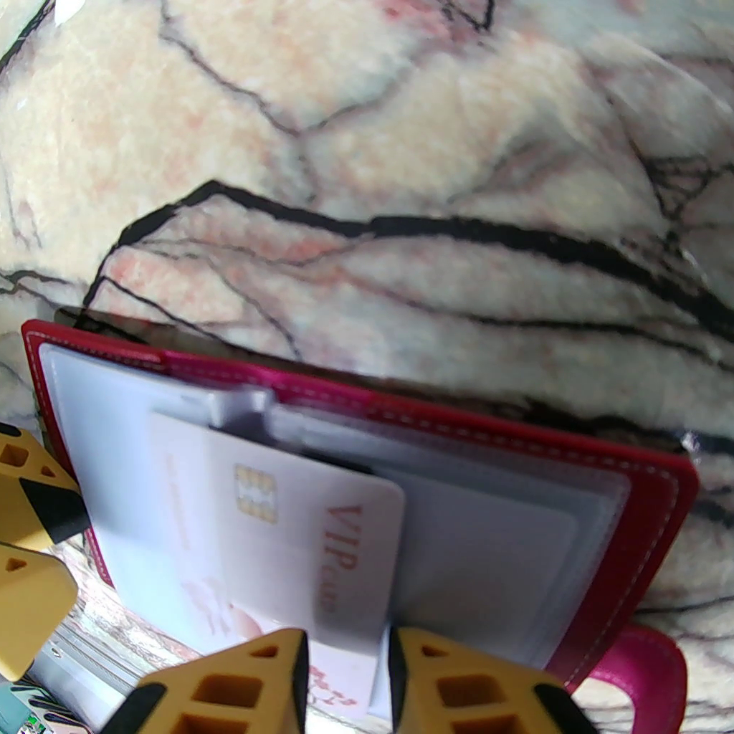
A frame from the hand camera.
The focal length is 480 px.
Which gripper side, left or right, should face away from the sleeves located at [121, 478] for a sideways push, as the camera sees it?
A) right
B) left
A
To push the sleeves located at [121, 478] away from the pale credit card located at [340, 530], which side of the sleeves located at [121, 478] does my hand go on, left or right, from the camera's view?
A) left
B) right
B
